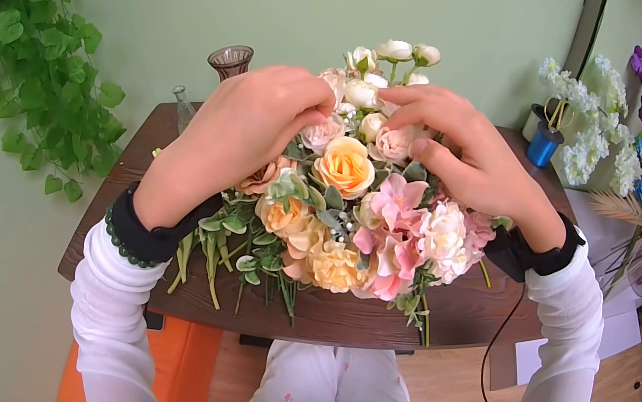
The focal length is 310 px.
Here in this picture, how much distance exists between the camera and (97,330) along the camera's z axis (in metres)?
0.207

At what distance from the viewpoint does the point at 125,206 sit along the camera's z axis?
0.182 m

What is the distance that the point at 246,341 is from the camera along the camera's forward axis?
109.3 centimetres

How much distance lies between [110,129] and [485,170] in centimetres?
88.4

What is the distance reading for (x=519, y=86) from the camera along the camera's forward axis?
0.671 metres

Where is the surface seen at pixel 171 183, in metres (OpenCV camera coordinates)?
(-0.096, -0.010, 0.179)

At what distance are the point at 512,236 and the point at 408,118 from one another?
6.36 inches

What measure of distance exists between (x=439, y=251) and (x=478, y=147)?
0.077 metres

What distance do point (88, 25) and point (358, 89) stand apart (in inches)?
25.35

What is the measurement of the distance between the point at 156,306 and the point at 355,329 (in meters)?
0.338

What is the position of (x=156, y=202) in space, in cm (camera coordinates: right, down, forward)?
(-10.8, 0.2, 18.1)

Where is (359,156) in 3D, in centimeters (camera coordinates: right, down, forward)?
(3.0, -3.4, 23.1)

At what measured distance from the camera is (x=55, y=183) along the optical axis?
56.8cm

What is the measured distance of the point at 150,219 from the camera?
0.602 feet

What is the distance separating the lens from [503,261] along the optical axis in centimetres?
26.0

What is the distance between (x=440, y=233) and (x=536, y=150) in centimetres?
70.4

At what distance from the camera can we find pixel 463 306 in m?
0.461

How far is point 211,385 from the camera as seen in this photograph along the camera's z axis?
968 millimetres
